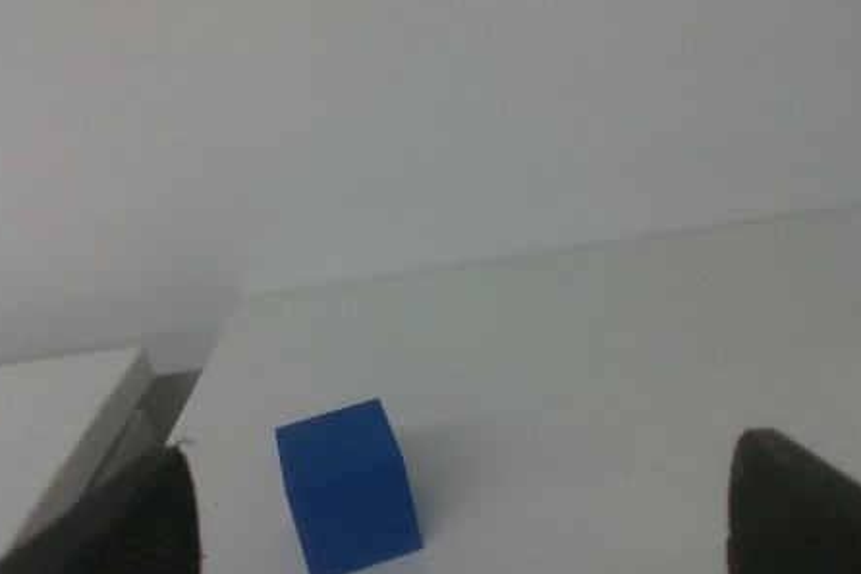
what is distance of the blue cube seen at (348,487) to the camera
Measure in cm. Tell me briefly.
That's 35.8 centimeters.
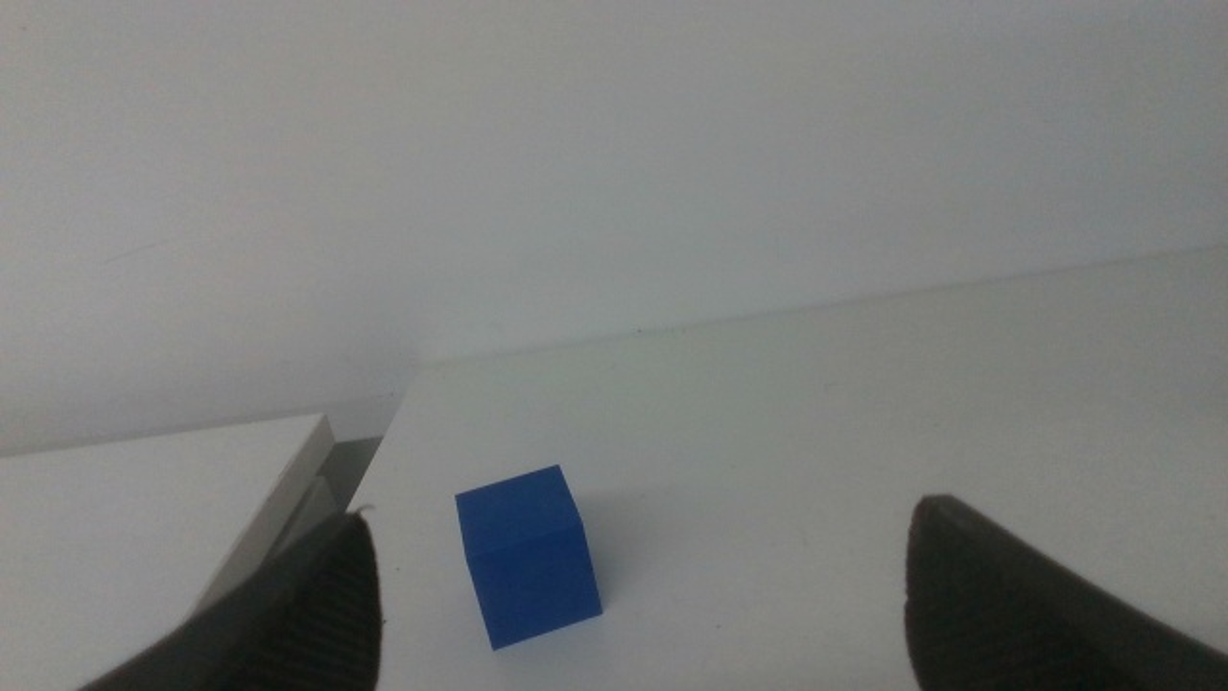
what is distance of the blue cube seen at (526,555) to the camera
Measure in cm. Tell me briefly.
That's 35.9 centimeters.
